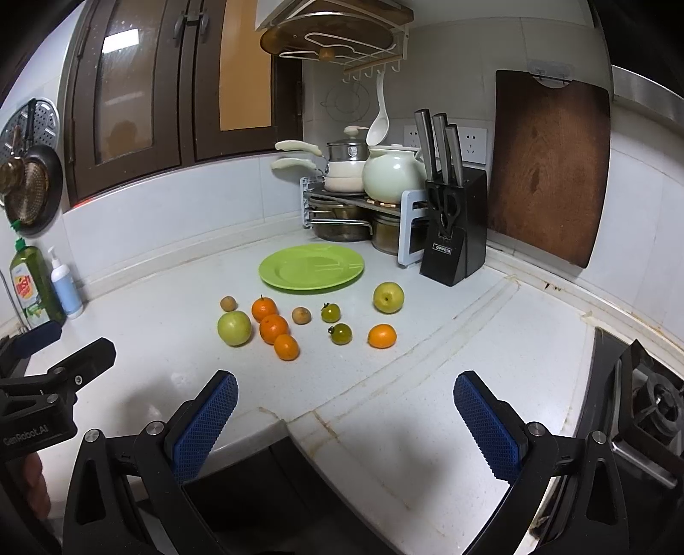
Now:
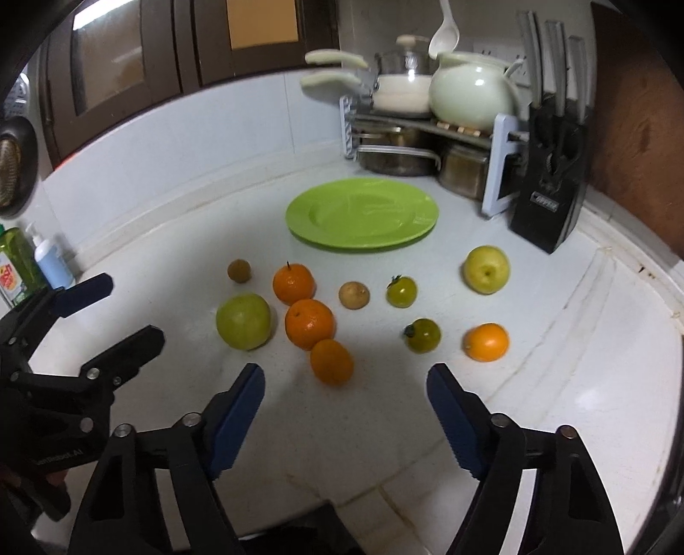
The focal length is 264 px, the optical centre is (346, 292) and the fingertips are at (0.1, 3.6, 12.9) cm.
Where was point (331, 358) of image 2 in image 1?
[286, 345]
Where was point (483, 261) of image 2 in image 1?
[383, 291]
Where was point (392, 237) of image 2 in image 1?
[329, 282]
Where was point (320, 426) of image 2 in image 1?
[279, 382]
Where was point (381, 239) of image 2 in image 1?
[322, 284]
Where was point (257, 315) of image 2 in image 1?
[243, 322]
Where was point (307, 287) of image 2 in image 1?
[272, 310]
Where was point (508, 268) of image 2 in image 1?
[402, 294]
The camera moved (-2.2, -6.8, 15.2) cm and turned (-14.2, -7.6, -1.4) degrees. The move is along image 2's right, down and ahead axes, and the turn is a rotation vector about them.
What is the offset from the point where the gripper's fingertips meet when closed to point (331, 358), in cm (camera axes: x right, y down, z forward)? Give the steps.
Match in image 1: (286, 345)
Lens distortion: small
Without the rotation = (286, 345) rotated by (14.2, 7.6, 1.4) degrees = (322, 277)
Disparity in y = 277 - 358 = -81 px
Pixels from centre = 277 - 292 = -15 px
Depth = (focal length · move down - pixels from centre · move ahead) / disparity = (264 · (-6.8) - (-15) · 15.2) / (-81) = (-1795.2 - (-228)) / (-81) = -1567.2 / (-81) = 19.3 cm
Right of the camera = (x - centre x) · depth / focal length = (331 - 346) · 19.3 / 264 = -1.1 cm
Down from the camera = (y - centre y) · depth / focal length = (358 - 292) · 19.3 / 264 = 4.8 cm
From the fingertips = (right, down, depth) - fingertips = (-1.1, 4.8, 19.3) - (0.1, 3.6, 12.9) = (-1.2, 1.2, 6.4) cm
Between the fingers? no
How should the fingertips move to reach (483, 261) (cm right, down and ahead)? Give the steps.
Match in image 1: (383, 291)
Lens distortion: too large to triangulate
Estimated depth ≈ 23.2 cm
Right of the camera ≈ 13.4 cm
Down from the camera ≈ -3.0 cm
From the fingertips = (right, down, depth) - fingertips = (13.4, -3.0, 23.2) - (0.1, 3.6, 12.9) = (13.3, -6.6, 10.3) cm
Between the fingers? no
